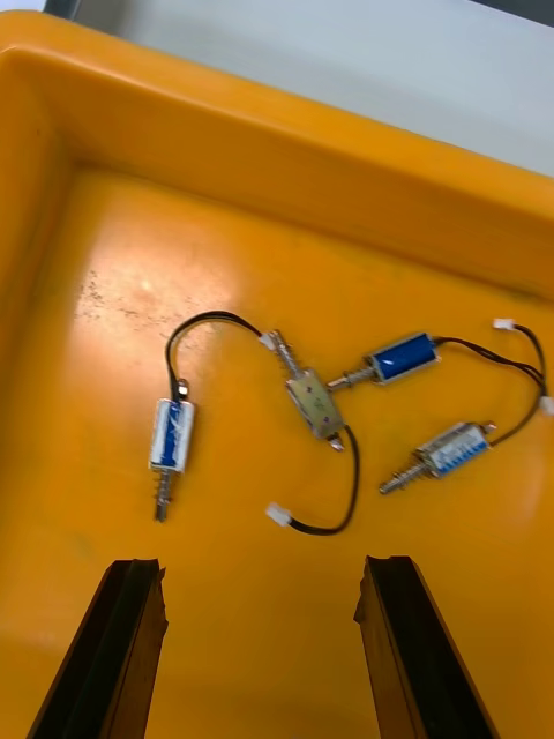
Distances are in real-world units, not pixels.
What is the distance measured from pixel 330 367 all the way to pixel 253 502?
0.072 meters

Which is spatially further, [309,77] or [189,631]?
[309,77]

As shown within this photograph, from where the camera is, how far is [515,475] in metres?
0.217

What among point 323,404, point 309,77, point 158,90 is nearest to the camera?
point 158,90

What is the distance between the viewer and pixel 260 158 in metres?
0.172

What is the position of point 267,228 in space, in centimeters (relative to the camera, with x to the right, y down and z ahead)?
(0.0, -6.2, 21.7)

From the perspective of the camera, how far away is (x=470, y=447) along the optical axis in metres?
0.200

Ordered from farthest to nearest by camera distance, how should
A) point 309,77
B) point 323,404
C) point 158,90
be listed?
point 309,77 > point 323,404 > point 158,90

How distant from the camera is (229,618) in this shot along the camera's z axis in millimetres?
204

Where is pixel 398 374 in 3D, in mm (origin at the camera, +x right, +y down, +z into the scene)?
(60, 7, 204)

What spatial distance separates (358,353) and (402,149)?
9.3cm

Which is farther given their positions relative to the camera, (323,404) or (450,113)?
(450,113)

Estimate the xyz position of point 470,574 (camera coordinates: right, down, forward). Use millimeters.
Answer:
(97, 102, 213)

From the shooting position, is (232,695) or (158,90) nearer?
(158,90)

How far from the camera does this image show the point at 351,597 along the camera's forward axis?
0.684ft

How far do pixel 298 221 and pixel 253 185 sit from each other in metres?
0.031

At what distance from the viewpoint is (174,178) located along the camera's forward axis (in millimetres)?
205

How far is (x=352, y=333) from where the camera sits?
216 mm

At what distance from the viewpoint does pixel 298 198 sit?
0.632 ft

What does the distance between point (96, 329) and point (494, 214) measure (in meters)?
0.172

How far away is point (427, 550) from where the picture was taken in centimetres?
21.2

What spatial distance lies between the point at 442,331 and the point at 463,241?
46mm

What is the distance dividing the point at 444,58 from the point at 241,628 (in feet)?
0.982
